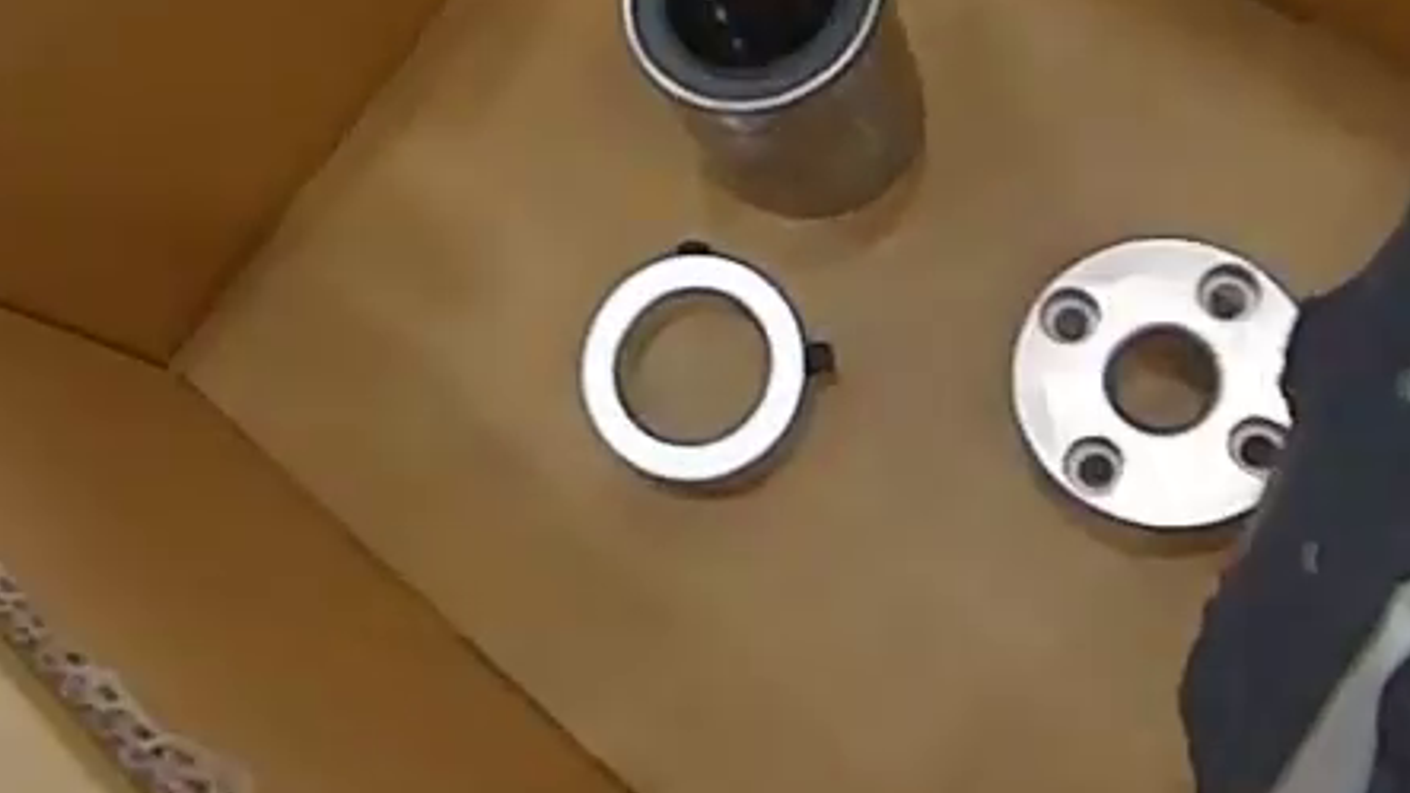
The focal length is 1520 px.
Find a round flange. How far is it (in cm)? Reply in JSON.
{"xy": [1179, 463], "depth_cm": 28.2}
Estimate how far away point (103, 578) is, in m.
0.235
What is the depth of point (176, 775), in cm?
19.2
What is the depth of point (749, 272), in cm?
33.0
